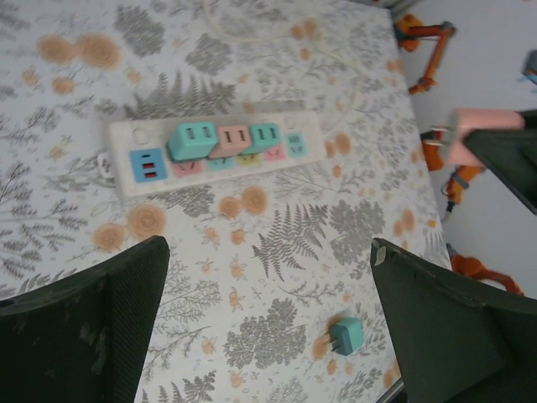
Prompt: If the robot kept only the left half of the image, would the white power strip still be visible?
Response: yes

Prompt: If the arm was aimed at the white power strip but stopped at the teal plug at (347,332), on which side of its target did it miss, right or left?
Response: right

Prompt: Is nudging the teal plug to the right in the camera frame the way to close the gap between it and the gripper?
Response: no

